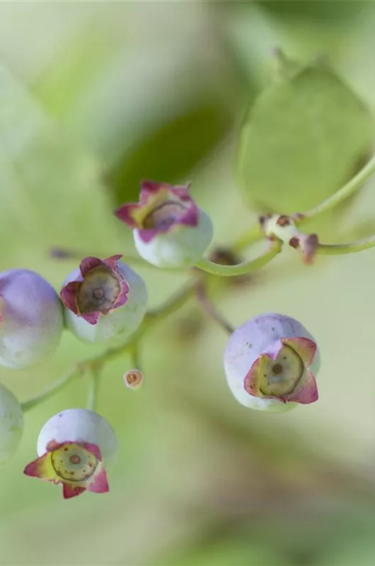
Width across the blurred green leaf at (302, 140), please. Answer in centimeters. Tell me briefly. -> Maybe 1.6 cm.
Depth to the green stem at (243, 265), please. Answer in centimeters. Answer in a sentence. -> The depth is 11.2 cm.
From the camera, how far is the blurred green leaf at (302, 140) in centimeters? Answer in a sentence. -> Its depth is about 14.2 cm.
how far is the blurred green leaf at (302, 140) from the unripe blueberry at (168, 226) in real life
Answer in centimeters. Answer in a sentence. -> I'd say 4.2 cm.
